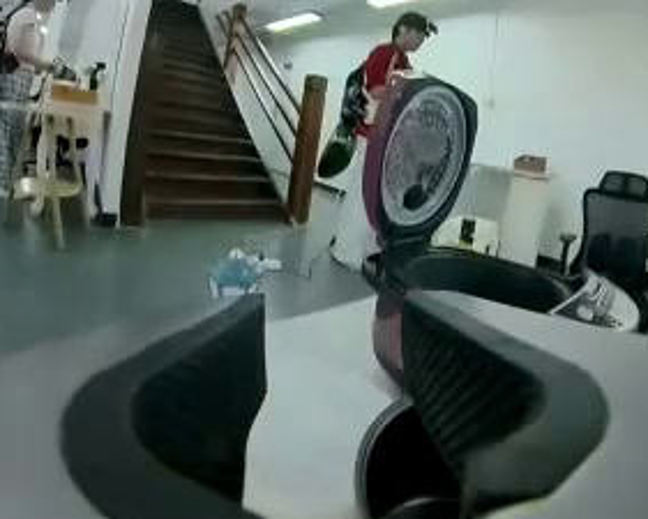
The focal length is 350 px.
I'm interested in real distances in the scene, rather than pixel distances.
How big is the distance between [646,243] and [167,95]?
4.183 metres

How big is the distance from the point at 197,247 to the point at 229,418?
2230mm

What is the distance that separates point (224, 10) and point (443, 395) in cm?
524.7

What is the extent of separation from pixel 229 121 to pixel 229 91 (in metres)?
0.634

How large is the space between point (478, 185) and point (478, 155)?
305mm

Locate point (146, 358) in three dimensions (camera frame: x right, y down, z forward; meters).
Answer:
(-0.040, 0.025, 0.080)

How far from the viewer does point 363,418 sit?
486mm

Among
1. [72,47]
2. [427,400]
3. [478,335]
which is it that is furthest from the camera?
[72,47]

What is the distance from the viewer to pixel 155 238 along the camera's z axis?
216.5 cm

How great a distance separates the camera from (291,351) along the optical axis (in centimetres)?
61.2

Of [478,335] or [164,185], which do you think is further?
[164,185]

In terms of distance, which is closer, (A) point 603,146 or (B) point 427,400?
(B) point 427,400

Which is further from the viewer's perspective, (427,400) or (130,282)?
(130,282)

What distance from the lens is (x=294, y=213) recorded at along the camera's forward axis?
3000 millimetres

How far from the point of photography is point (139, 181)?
6.981ft

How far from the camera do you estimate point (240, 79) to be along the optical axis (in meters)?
3.722

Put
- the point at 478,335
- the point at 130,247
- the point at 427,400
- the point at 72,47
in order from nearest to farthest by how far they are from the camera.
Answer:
the point at 478,335 → the point at 427,400 → the point at 130,247 → the point at 72,47

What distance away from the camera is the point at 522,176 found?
7.552 feet

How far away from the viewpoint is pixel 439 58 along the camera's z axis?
290.2cm

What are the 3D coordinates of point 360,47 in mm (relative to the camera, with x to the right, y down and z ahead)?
(446, -2465, 3541)

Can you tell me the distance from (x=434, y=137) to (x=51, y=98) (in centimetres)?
225.4

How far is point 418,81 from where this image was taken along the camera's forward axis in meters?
0.430

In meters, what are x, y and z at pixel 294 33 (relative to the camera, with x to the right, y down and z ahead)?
(-0.467, -3.223, 4.275)
